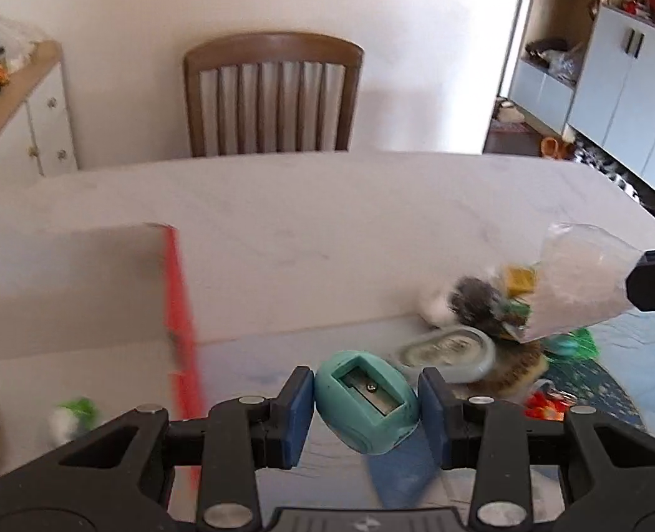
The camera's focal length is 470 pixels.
Prompt: Which is the more faraway one, the grey-green oval lid at (x=449, y=353) or the teal sharpener at (x=368, y=403)?
Response: grey-green oval lid

Prompt: What is the distance between the camera and the spot at pixel (x=383, y=237)? (in centimeters) Just the number.
Response: 49.9

Prompt: depth of the table at (x=340, y=213)
(in centimeters) Just the number.
Response: 52.6

Prompt: How much farther from the viewer is the spot at pixel (x=359, y=459) than the bag at (x=583, y=279)? (in centimeters) Just the number.
Response: 13.5

Prompt: Would you say the spot at pixel (x=448, y=225) lies more than 30cm from where the camera is? Return a boolean.
Response: true

